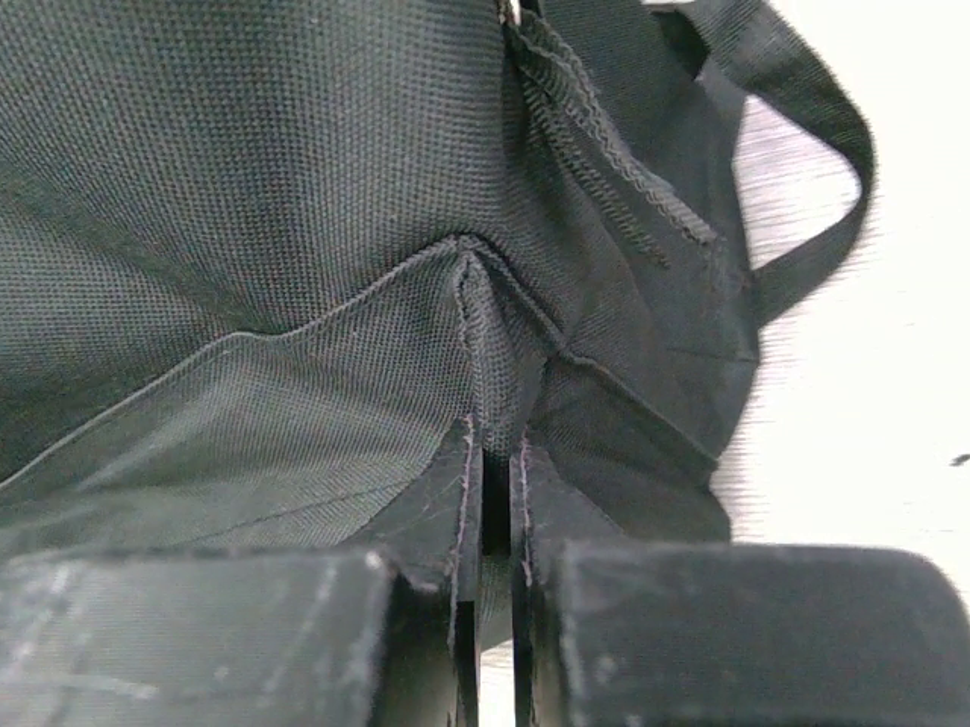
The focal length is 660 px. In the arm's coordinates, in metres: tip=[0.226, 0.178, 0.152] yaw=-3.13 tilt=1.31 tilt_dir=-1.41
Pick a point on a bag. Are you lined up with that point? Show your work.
Bag: pixel (302, 249)
Where the gripper would land if lowered vertically: (499, 439)
Error right in the image ≈ -0.013 m
Error up in the image ≈ 0.024 m
Image right, in the arm's axes = (cos(yaw), sin(yaw)) = (cos(-3.13), sin(-3.13)) = (-1.000, -0.012)
Image up, in the arm's axes = (-sin(yaw), cos(yaw)) = (0.012, -1.000)
Move = error right · image right + error up · image up = -0.013 · (-1.000, -0.012) + 0.024 · (0.012, -1.000) = (0.013, -0.024) m
New position = tip + move = (0.226, 0.178) + (0.013, -0.024) = (0.239, 0.154) m
Length of the move = √(0.013² + (-0.024)²) = 0.027 m
Lined up (within 0.02 m)? 0.027 ≥ 0.02, so no
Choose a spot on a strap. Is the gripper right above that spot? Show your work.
Strap: pixel (770, 64)
Where the gripper would land if lowered vertically: (499, 439)
Error right in the image ≈ 0.069 m
Error up in the image ≈ 0.159 m
Image right, in the arm's axes = (cos(yaw), sin(yaw)) = (cos(-3.13), sin(-3.13)) = (-1.000, -0.012)
Image up, in the arm's axes = (-sin(yaw), cos(yaw)) = (0.012, -1.000)
Move = error right · image right + error up · image up = 0.069 · (-1.000, -0.012) + 0.159 · (0.012, -1.000) = (-0.067, -0.160) m
New position = tip + move = (0.226, 0.178) + (-0.067, -0.160) = (0.159, 0.018) m
Length of the move = √((-0.067)² + (-0.160)²) = 0.173 m
Lined up (within 0.02 m)? 0.173 ≥ 0.02, so no
